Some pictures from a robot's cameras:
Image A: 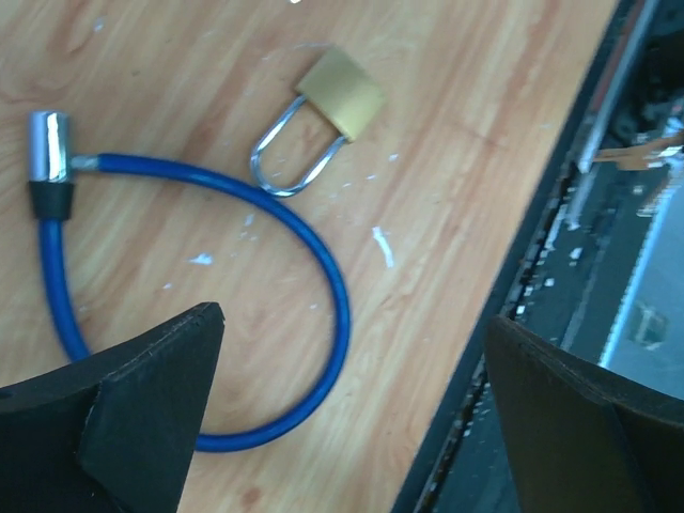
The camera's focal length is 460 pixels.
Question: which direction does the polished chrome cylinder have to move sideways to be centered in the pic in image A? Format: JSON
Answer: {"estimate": "right"}

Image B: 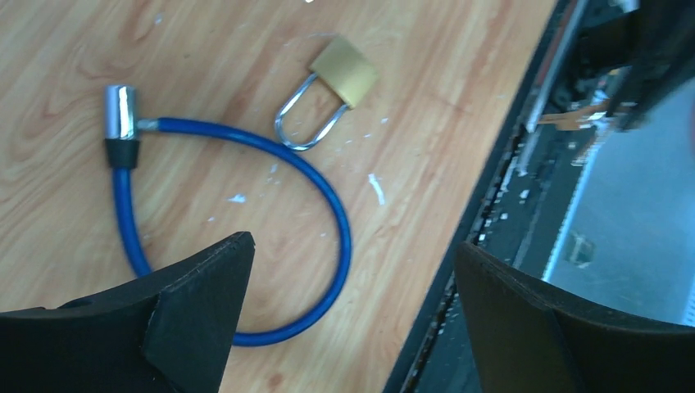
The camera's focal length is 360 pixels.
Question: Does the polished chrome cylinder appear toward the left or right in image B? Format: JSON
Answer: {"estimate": "left"}

